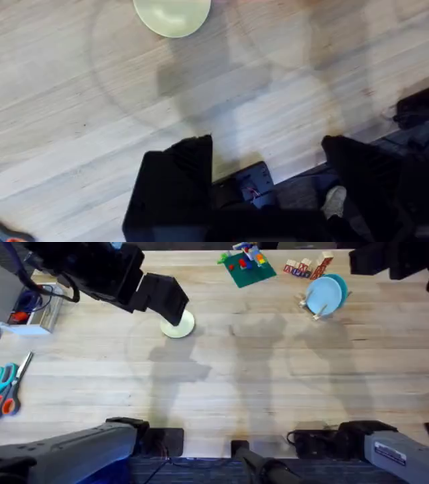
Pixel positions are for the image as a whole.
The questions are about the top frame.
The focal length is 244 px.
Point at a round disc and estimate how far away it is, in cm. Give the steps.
Position in the image: (172, 14)
Edges: (140, 19), (206, 19)
Size in pixels = 206 − 140 = 66 px
Actual size ≈ 10.0 cm
Distance = focal length × actual size ÷ size in pixels = 244 × 10.0 ÷ 66 = 37.0 cm
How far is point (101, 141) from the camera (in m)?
0.435
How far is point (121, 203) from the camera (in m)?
0.488
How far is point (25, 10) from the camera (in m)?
0.347
